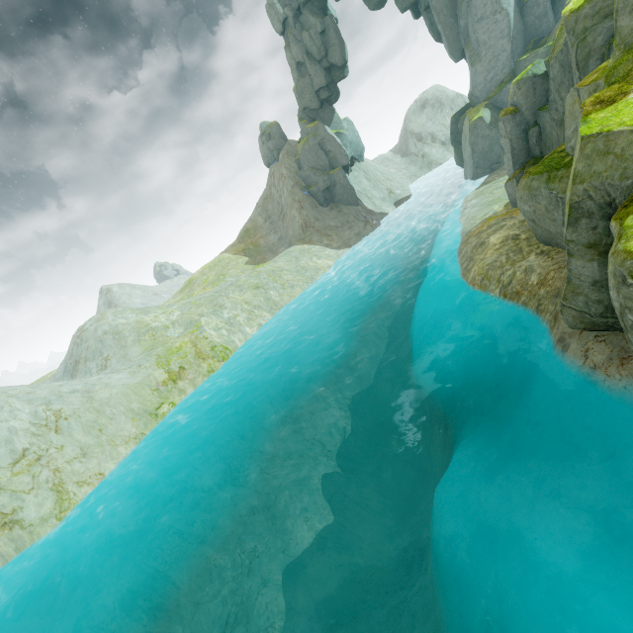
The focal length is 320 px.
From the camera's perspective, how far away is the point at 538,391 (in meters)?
8.73

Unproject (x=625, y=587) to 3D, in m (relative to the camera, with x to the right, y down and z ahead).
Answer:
(4.96, 4.36, 5.08)

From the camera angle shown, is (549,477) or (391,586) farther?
(391,586)

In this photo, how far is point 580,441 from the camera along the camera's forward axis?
23.4 ft

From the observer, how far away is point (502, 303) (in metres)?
11.8

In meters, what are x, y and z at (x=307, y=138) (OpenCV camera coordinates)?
(-1.14, -21.58, 38.47)

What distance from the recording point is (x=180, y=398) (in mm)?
22031

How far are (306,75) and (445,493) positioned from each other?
4656cm

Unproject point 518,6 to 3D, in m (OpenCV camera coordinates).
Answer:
(17.58, -26.96, 27.52)

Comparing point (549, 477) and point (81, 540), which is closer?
point (549, 477)

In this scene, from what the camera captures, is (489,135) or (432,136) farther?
(432,136)

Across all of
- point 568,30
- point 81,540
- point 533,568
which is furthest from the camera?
point 81,540

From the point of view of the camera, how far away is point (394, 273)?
32.6m

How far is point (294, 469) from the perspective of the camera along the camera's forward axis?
1770cm

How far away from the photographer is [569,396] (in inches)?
305

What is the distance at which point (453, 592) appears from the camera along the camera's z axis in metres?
8.20

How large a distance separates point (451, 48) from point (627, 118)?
37241 mm

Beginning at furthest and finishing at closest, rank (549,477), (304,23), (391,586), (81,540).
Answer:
(304,23)
(81,540)
(391,586)
(549,477)

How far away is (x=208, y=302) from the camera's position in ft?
98.3

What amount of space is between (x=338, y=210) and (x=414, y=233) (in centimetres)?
1002

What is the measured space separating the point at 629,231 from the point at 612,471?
501 cm

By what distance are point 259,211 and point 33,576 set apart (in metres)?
43.9

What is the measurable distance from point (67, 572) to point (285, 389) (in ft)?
45.7
